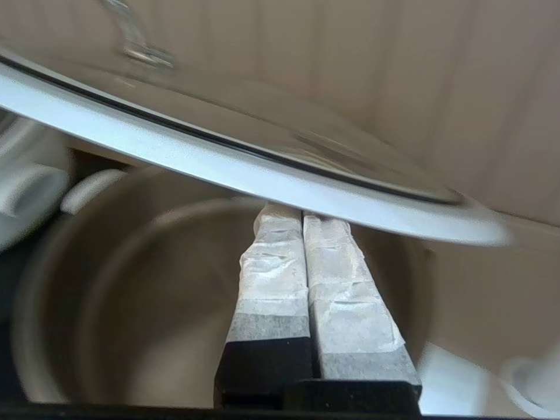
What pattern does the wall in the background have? The wall has evenly spaced vertical lines or grooves, like panelling.
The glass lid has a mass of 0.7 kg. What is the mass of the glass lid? The glass lid has a mass of 0.7 kg.
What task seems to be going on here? The gripper seems to be moving a glass lid onto or off a large pot.
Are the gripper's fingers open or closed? The fingers are closed or nearly closed, with hardly any gap between them.
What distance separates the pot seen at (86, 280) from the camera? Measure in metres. 0.362
